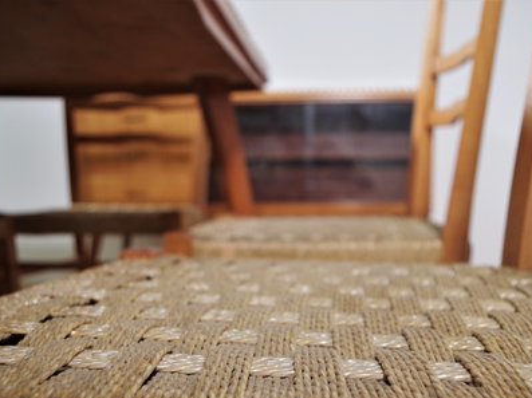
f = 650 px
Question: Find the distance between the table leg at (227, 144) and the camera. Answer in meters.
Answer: About 1.58 meters

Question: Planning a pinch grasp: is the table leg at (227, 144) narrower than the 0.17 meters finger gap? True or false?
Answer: True

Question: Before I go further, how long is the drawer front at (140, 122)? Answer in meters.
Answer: About 0.46 meters

